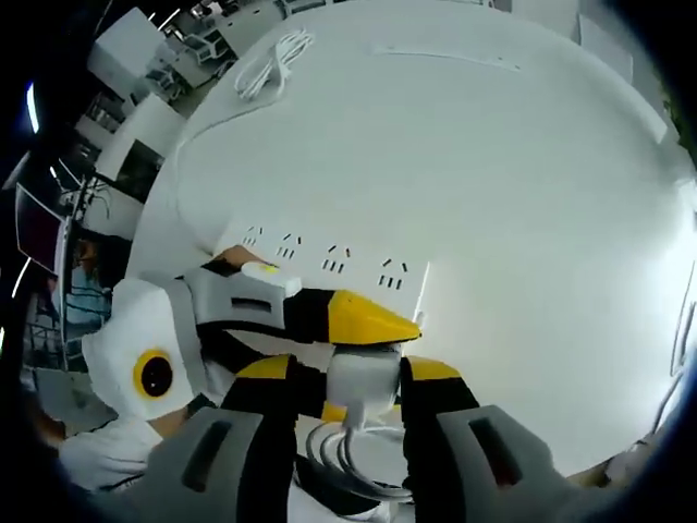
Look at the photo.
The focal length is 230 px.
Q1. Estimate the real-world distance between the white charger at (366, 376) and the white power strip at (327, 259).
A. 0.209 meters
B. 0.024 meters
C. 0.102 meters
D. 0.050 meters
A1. C

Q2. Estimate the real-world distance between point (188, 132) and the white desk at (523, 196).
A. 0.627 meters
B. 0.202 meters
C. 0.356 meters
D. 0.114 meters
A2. A

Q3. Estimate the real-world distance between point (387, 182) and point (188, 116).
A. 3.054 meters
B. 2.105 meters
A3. A

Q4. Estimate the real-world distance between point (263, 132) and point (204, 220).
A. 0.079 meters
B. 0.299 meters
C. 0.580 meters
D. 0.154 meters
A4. D

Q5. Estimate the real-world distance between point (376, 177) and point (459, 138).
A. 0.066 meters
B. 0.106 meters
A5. B

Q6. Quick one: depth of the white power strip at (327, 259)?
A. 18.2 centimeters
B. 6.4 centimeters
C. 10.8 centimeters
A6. A

